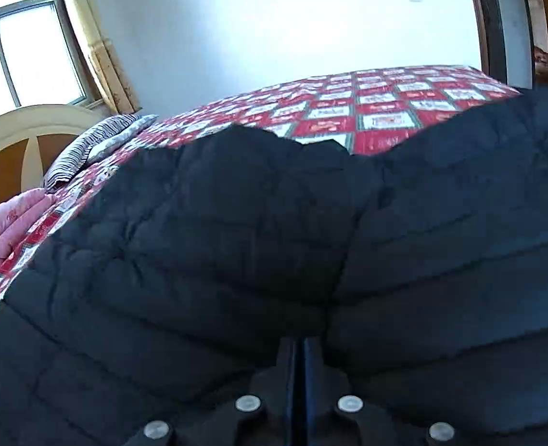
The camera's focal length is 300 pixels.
Query: Please compare the spot at pixel <361, 435> and the spot at pixel <325, 377> and say which is nearer to the camera. Answer in JSON.
Result: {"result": "spot at pixel <361, 435>"}
Query: How far off is the spot at pixel <320, 111> from whoever took this picture? Give it in cm. Answer in JSON.
Result: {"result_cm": 53}
Query: depth of the spot at pixel <454, 297>
Give it in cm. Answer in JSON.
Result: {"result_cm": 10}
Query: depth check: the spot at pixel <305, 140> vs the spot at pixel <91, 121>, which is farther
Answer in JSON.
Result: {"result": "spot at pixel <91, 121>"}
